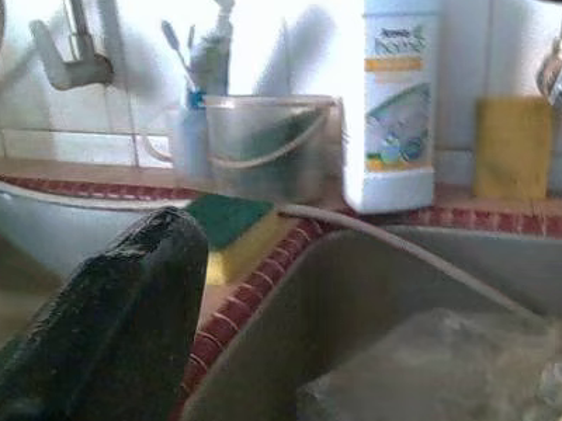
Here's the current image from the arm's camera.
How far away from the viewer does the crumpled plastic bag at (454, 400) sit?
Estimated at 403 mm.
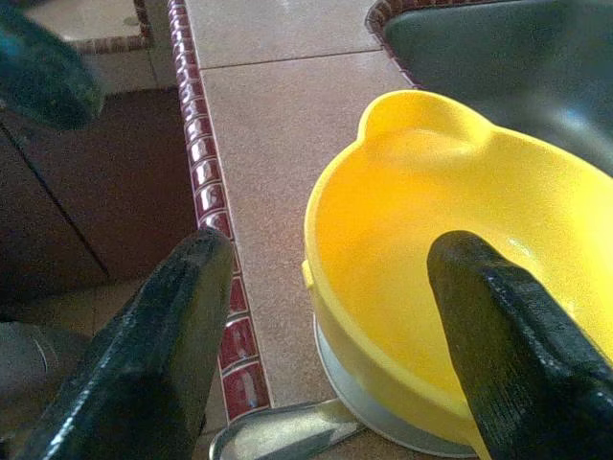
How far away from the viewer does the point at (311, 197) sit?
Estimated at 124 mm.
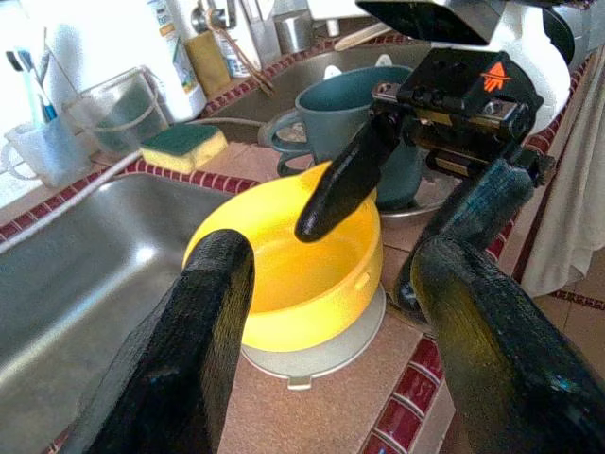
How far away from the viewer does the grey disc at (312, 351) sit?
Estimated at 205 mm.
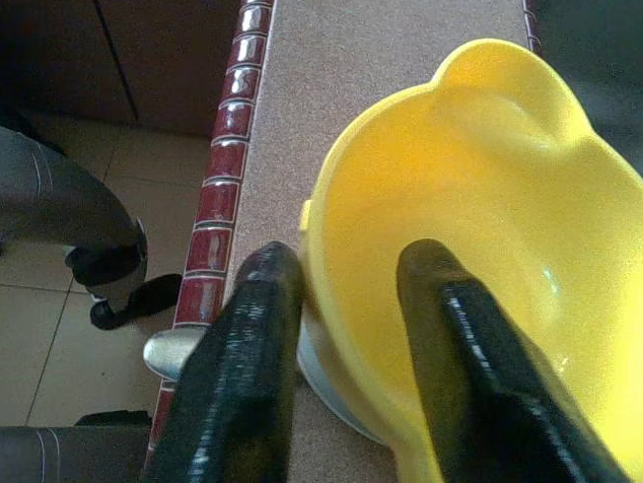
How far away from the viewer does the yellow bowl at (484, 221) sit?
Estimated at 156 mm.
